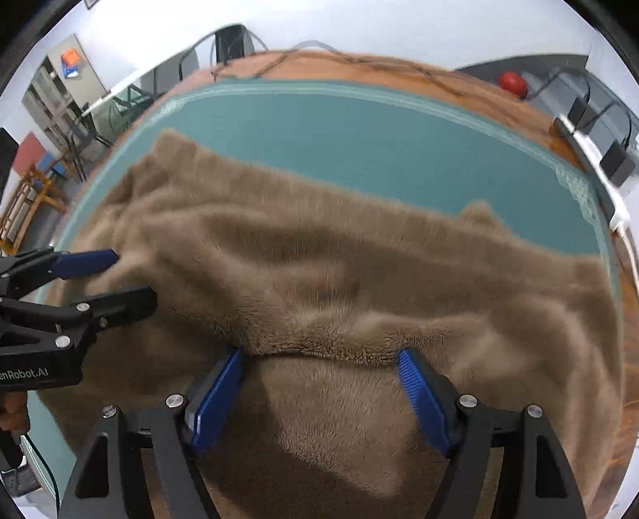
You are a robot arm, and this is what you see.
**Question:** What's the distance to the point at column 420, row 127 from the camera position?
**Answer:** I'd estimate 9.8 in.

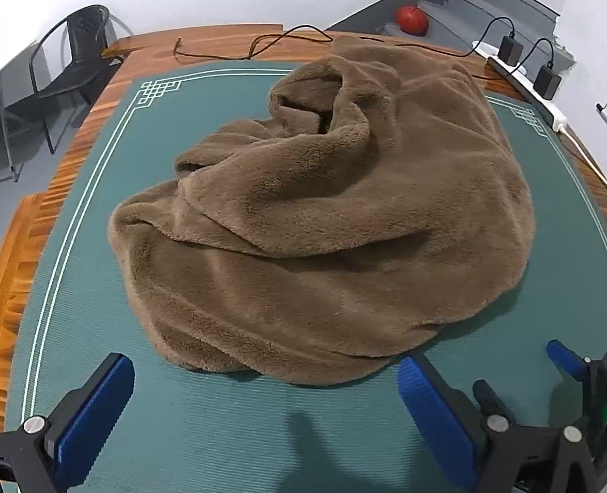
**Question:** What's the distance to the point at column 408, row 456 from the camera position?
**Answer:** I'd estimate 7.4 in.

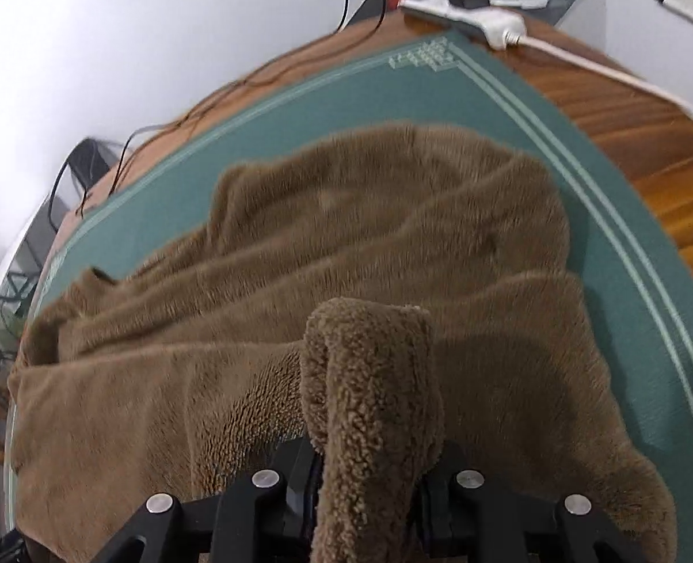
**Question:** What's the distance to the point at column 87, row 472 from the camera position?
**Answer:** I'd estimate 6.3 in.

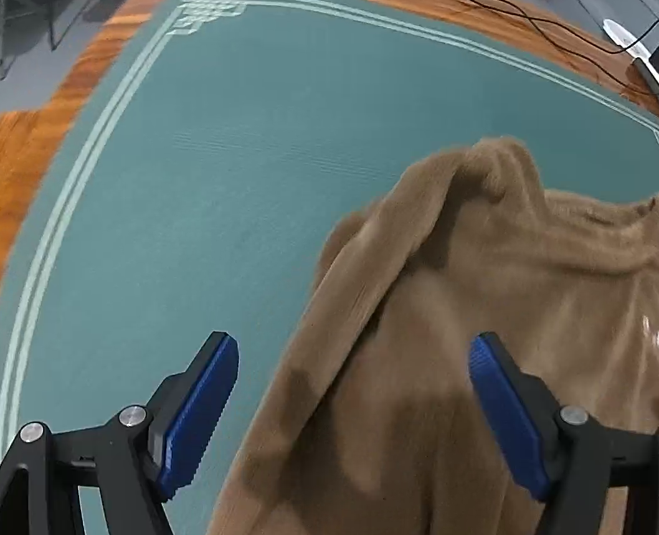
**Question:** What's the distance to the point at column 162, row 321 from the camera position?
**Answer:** I'd estimate 8.5 in.

